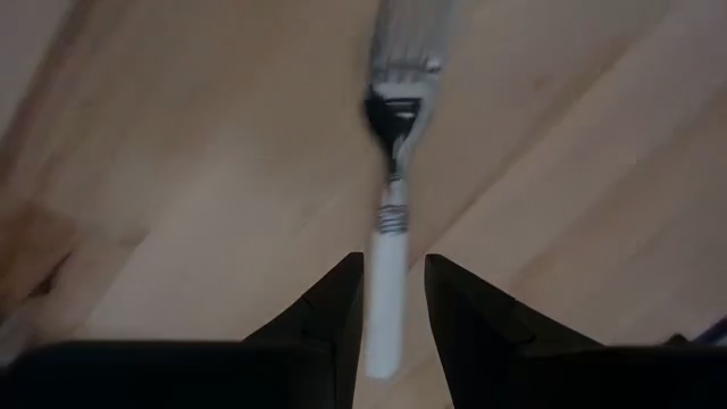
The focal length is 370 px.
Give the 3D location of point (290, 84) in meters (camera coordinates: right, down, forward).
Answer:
(-0.023, -0.037, 0.110)

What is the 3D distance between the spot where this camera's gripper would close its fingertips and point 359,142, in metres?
0.045

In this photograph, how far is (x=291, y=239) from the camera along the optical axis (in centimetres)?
13.5

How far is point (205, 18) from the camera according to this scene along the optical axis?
0.320 ft

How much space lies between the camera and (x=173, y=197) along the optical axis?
11.8 centimetres

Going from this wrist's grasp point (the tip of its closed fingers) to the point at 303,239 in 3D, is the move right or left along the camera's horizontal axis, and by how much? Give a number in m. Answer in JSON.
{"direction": "left", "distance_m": 0.033}

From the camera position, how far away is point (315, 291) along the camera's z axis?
3.04 inches

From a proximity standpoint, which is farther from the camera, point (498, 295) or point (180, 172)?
point (180, 172)

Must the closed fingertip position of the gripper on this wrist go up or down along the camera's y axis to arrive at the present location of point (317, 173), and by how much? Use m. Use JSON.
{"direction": "up", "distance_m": 0.031}

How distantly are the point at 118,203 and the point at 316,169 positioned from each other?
0.063m

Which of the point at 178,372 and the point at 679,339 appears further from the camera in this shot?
the point at 679,339

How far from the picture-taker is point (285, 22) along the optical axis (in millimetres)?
102

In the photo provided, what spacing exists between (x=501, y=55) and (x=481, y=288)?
0.266ft

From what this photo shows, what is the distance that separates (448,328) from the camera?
0.275 feet

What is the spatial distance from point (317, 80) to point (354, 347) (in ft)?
0.252

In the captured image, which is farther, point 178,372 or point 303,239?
point 303,239

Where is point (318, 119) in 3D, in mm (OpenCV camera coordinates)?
(-15, -28, 117)

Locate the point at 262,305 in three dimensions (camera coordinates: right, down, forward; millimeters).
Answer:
(-41, 39, 147)

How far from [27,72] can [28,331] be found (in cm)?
9.2

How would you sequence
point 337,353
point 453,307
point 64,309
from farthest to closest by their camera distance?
1. point 64,309
2. point 453,307
3. point 337,353

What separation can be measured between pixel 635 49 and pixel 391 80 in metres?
0.091

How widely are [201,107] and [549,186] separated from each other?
0.437 ft

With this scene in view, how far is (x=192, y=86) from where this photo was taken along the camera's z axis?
10.4 centimetres

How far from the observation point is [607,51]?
0.128 m

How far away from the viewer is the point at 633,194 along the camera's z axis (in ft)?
0.539

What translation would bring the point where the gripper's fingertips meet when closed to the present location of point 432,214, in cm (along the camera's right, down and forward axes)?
(1.6, -1.7, 3.5)

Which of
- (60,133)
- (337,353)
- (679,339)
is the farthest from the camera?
(679,339)
